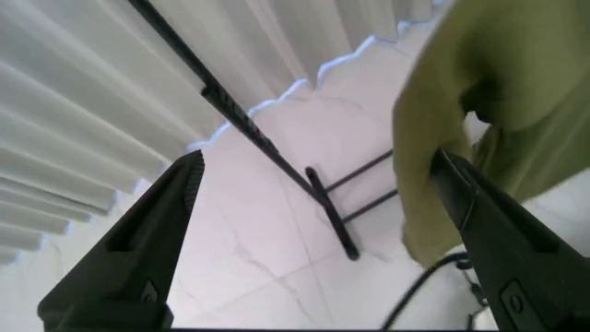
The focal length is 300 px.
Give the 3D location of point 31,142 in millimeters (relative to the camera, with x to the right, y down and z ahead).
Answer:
(-1046, -96, 1175)

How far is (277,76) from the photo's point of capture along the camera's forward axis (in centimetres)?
137.7

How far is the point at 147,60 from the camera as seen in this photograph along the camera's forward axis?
3.643 ft

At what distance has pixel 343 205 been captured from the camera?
1.121m

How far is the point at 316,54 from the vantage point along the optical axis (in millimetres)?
1345

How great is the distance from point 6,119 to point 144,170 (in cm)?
54.3

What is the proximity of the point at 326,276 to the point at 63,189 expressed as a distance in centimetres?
128.3

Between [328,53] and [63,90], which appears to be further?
[328,53]

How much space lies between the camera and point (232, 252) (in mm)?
1219

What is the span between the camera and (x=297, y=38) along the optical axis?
1230mm

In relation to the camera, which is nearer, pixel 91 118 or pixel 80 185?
pixel 91 118

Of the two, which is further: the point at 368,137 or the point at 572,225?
the point at 368,137

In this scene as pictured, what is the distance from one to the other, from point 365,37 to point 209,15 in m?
0.703

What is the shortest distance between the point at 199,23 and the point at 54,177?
0.972 metres

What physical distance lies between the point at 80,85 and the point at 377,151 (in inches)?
44.78

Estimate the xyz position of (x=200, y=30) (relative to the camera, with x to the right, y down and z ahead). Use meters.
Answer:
(-0.347, -0.504, 1.102)

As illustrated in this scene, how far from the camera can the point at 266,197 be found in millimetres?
1265

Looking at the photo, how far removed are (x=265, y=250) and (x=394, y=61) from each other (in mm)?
969

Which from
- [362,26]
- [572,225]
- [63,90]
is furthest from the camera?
[362,26]

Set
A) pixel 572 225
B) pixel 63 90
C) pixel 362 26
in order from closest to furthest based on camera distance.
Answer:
pixel 572 225 < pixel 63 90 < pixel 362 26

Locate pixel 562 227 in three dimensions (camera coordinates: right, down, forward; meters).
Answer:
(0.770, 0.174, 0.851)

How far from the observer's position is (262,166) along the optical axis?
1342mm

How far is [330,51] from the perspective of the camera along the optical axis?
1368mm
